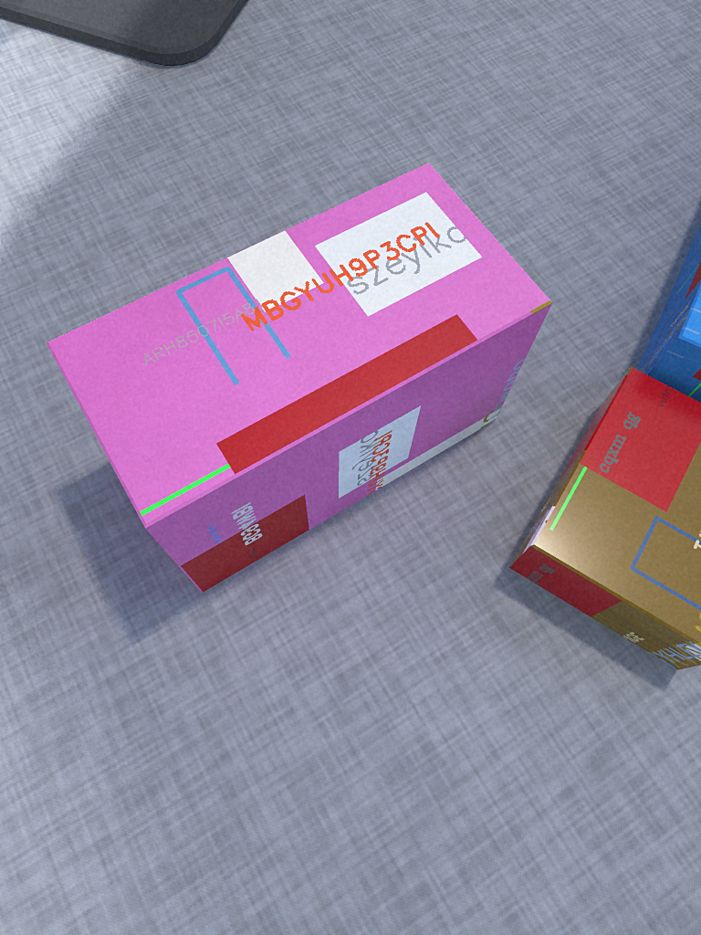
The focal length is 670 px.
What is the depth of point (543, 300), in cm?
20.2
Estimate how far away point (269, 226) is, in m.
0.312
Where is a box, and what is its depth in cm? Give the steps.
Location: (304, 371)
Opposite edges: (115, 472), (513, 258)
Size in pixels = √((513 - 115)² + (472 - 258)²) = 452 px
Real size ≈ 13.3 cm
Depth = focal length · real size / size in pixels = 670 · 13.3 / 452 = 19.7 cm
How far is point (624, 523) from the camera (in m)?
0.227
